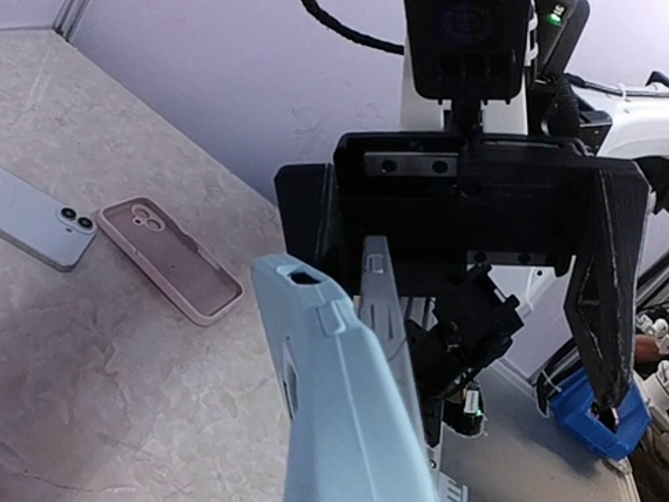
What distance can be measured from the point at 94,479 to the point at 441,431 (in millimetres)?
364

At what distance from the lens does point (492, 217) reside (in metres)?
0.179

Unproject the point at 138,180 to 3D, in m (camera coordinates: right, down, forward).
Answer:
(-0.215, -0.079, 0.504)

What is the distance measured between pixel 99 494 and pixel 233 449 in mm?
110

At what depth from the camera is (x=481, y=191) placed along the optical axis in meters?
0.174

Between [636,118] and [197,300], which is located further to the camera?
[197,300]

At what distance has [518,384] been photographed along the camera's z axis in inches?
27.84

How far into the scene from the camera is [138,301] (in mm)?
379

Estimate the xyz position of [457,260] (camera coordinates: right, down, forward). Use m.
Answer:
(0.050, 0.004, 0.192)

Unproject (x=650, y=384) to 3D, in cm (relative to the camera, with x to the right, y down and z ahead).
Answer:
(87.2, 36.0, 111.3)

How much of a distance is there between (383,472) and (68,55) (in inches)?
30.08

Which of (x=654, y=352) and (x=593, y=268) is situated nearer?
(x=593, y=268)

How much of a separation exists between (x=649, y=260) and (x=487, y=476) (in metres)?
0.422

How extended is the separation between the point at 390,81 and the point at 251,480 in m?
0.535

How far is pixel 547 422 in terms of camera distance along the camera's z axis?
2.214 feet

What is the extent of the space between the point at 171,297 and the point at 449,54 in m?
0.334

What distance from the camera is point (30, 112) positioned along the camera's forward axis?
46.7 centimetres

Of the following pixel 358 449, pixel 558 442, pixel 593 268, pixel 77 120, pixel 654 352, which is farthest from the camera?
pixel 654 352

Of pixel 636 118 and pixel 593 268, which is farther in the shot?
pixel 636 118

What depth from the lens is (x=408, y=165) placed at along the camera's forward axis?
0.603 feet

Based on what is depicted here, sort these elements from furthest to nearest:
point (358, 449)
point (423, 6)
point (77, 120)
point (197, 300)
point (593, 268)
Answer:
point (77, 120)
point (197, 300)
point (593, 268)
point (423, 6)
point (358, 449)

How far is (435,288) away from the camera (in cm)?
20.0

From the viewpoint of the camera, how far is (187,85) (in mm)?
716
